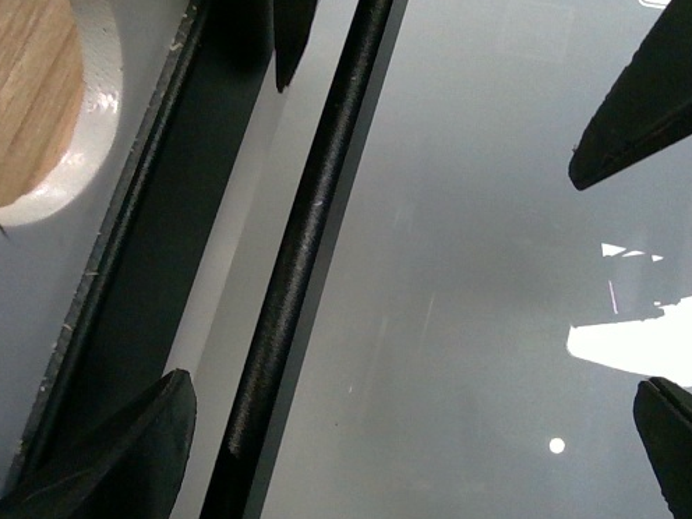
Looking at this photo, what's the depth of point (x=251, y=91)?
~12.5 cm

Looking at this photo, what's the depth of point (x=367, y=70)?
~10.6 cm

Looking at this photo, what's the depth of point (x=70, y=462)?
~7.4 cm

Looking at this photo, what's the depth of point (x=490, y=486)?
~23.7 cm

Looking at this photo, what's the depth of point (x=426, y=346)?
~26.1 cm

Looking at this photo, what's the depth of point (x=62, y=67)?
~16.6 cm

